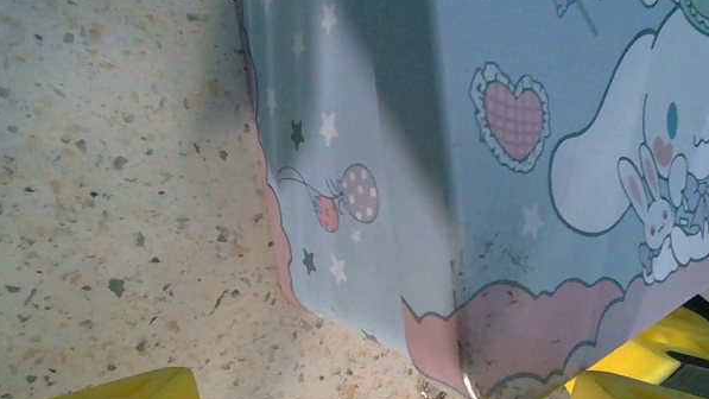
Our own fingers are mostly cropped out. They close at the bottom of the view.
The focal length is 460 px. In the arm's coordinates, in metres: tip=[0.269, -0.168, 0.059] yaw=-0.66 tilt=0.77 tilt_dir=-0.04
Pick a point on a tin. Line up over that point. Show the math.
Tin: at (388, 118)
Where the gripper would land: (278, 336)
Gap right in the picture ~ -0.008 m, after correcting for the viewing angle (in raw pixels, the point is right of the landing spot)
Gap up in the picture ~ 0.052 m
Picture right, in the arm's axes = (cos(yaw), sin(yaw)) = (cos(-0.66), sin(-0.66)) = (0.790, -0.613)
Picture up, in the arm's axes = (-sin(yaw), cos(yaw)) = (0.613, 0.790)
Move = gap right * picture right + gap up * picture up = -0.008 * (0.790, -0.613) + 0.052 * (0.613, 0.790) = (0.026, 0.046) m
Target = tip + move = (0.269, -0.168) + (0.026, 0.046) = (0.295, -0.122) m
Distance to move = sqrt(0.026**2 + 0.046**2) = 0.053 m
Already lined up (within 0.02 m)? 0.053 >= 0.02, so no
